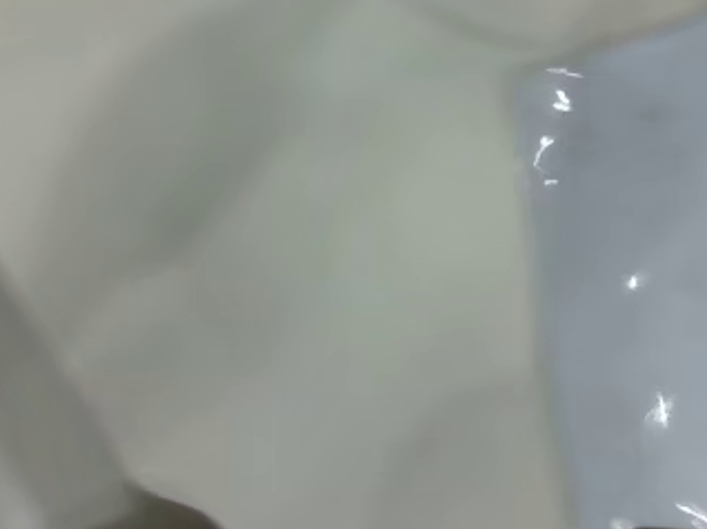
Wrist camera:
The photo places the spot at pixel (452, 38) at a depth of 27 inches.
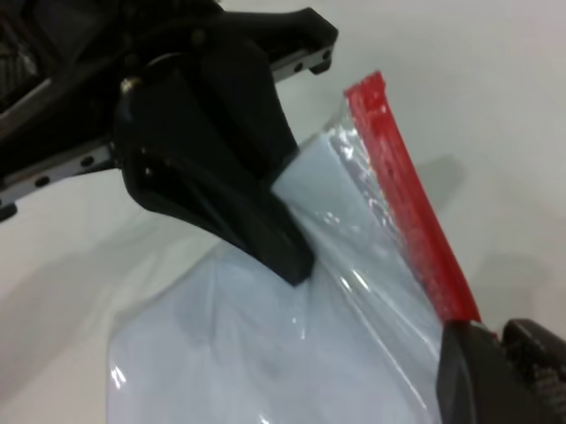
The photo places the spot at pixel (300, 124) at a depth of 15 inches.
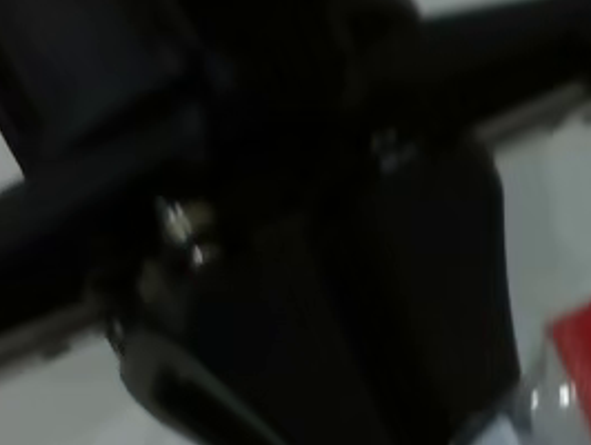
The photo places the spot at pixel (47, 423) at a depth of 16 inches.
